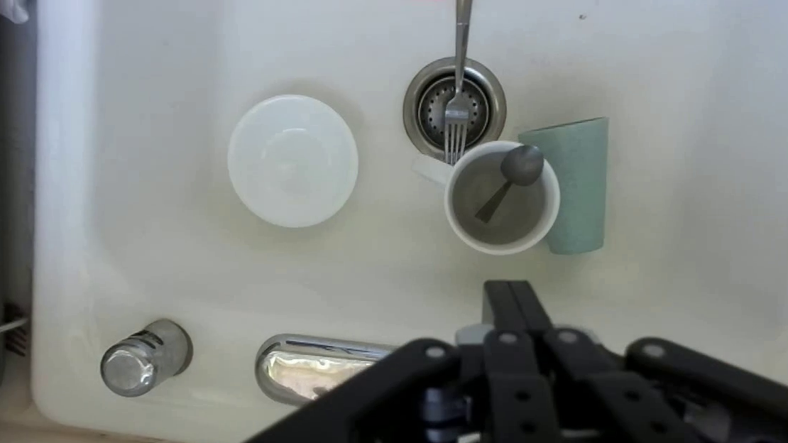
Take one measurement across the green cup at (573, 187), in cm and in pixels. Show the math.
True size ≈ 13.2 cm
Edges: (562, 124), (585, 252)
Size in pixels = √((585 - 562)² + (252 - 124)²) = 130 px
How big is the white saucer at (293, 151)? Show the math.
True size ≈ 13.8 cm
Edges: (292, 95), (292, 226)
Size in pixels = 226 - 95 = 131 px
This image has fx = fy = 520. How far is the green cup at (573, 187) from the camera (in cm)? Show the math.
Distance from the camera = focal length · true size / size in pixels = 520 · 13.2 / 130 = 52.8 cm
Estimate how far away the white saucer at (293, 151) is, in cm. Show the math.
Distance from the camera = focal length · true size / size in pixels = 520 · 13.8 / 131 = 54.8 cm
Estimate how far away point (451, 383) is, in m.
0.12
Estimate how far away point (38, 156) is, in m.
0.40
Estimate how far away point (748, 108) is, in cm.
49.5
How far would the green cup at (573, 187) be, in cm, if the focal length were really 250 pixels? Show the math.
Distance from the camera = focal length · true size / size in pixels = 250 · 13.2 / 130 = 25.4 cm
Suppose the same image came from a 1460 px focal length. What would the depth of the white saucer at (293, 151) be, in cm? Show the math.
Distance from the camera = focal length · true size / size in pixels = 1460 · 13.8 / 131 = 153.8 cm
